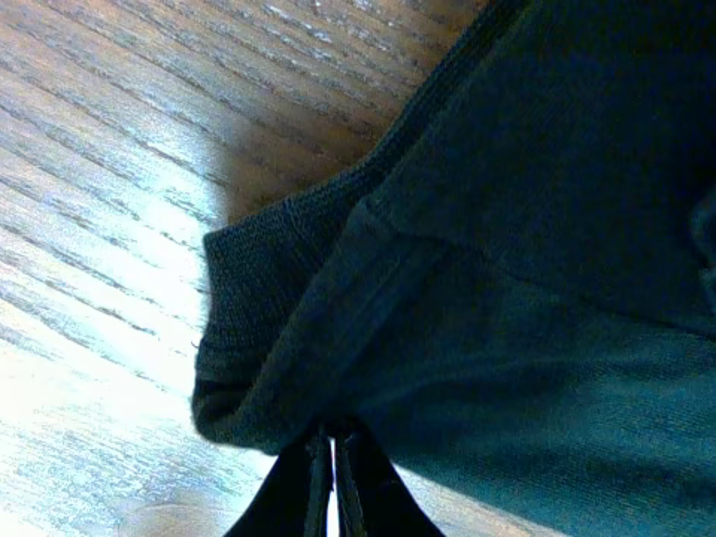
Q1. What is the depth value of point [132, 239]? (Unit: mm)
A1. 83 mm.

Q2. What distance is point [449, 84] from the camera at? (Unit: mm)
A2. 74 mm.

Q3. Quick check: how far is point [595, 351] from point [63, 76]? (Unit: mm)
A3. 100 mm.

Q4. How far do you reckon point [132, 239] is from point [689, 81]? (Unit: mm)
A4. 92 mm.

